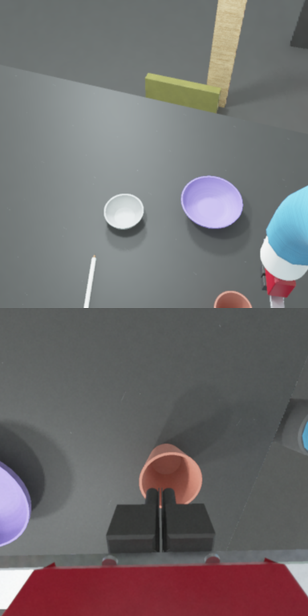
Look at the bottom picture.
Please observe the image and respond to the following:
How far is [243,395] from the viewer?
0.273 m

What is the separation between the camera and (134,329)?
0.245 meters

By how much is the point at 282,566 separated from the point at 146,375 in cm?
26.4

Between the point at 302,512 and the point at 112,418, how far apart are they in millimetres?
1843

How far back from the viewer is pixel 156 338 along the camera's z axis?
24.8cm

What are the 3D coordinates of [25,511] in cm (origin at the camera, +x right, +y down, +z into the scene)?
(-21.1, 8.2, 31.9)

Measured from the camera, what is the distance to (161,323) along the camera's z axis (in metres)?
0.243

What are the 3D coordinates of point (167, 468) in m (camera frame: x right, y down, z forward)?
(0.023, 0.010, 0.308)

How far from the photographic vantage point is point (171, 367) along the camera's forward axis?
260mm

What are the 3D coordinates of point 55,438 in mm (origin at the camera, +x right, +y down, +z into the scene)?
(-148, -36, 293)

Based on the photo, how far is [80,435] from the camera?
0.292 meters

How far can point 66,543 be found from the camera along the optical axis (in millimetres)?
365

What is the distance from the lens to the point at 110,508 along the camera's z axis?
0.339 meters

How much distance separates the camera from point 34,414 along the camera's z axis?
0.281 meters
